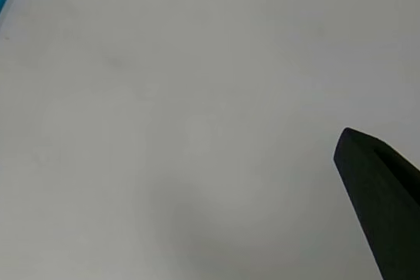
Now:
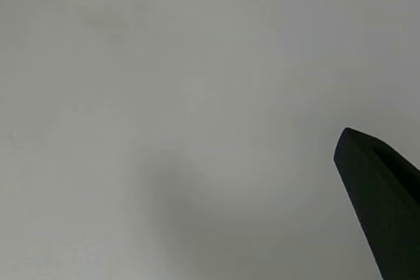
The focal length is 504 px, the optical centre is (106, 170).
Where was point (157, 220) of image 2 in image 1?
[168, 235]
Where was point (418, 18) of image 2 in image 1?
[396, 64]
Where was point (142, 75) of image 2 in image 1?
[155, 108]
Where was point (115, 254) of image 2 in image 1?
[129, 265]
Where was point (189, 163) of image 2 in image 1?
[197, 186]
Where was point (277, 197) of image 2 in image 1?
[274, 217]
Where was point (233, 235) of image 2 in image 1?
[235, 250]
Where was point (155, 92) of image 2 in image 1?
[167, 122]
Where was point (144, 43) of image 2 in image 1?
[157, 80]
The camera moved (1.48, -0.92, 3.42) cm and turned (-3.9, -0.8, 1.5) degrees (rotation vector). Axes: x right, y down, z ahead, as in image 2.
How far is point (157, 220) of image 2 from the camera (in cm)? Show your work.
Same point in image 1: (168, 235)
Lens distortion: small
Without the rotation = (168, 235) rotated by (3.9, 0.8, -1.5) degrees = (176, 199)
Parallax in y = 199 - 220 = -21 px
Pixels from centre = 199 - 170 = 29 px
Depth = (focal length * move down - pixels from centre * move ahead) / parallax = (504 * (-0.92) - 29 * 3.42) / (-21) = (-463.68 - 99.18) / (-21) = -562.86 / (-21) = 26.8 cm
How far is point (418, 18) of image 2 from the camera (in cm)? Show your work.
Same point in image 1: (396, 64)
Lens distortion: small
Without the rotation = (396, 64) rotated by (3.9, 0.8, -1.5) degrees = (407, 19)
Parallax in x = 407 - 418 = -11 px
Pixels from centre = 407 - 106 = 301 px
Depth = (focal length * move right - pixels from centre * move ahead) / parallax = (504 * 1.48 - 301 * 3.42) / (-11) = (745.92 - 1029.42) / (-11) = -283.5 / (-11) = 25.8 cm
